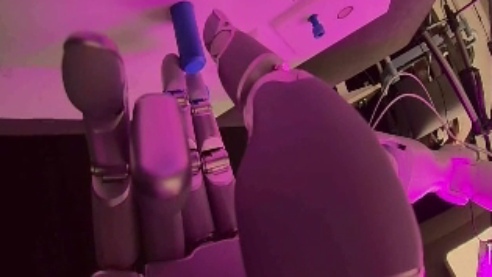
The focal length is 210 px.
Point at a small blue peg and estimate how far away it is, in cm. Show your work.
Pixel: (188, 35)
Opposite edges: (180, 1), (194, 73)
Size in pixels = sqrt((194 - 180)^2 + (73 - 1)^2) = 73 px
Actual size: about 4.2 cm
Distance = focal length * actual size / size in pixels = 210 * 4.2 / 73 = 12.1 cm
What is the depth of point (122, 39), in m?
0.140
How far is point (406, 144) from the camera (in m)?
0.335
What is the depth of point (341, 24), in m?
0.268
